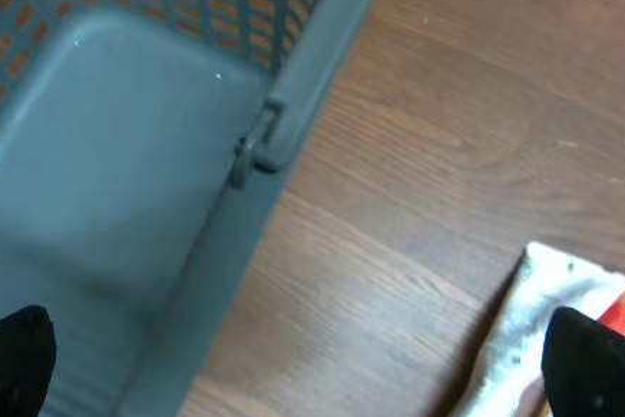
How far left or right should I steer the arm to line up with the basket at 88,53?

0.188 metres to the left

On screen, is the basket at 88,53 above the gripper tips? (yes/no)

yes

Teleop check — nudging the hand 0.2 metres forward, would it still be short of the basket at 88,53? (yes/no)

yes

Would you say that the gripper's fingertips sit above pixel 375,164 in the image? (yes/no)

no

